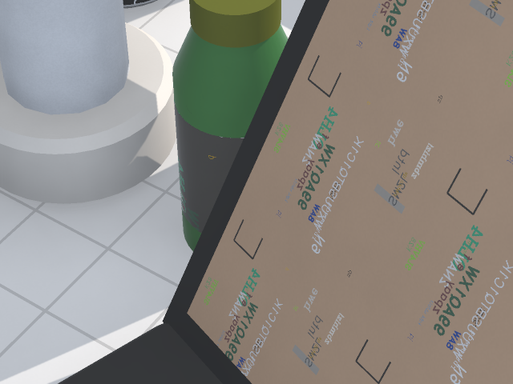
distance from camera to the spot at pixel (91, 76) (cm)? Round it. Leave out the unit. 46
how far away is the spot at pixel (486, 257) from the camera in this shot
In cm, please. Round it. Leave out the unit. 33
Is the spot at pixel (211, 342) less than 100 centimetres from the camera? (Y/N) Y
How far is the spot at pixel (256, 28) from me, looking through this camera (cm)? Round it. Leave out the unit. 39
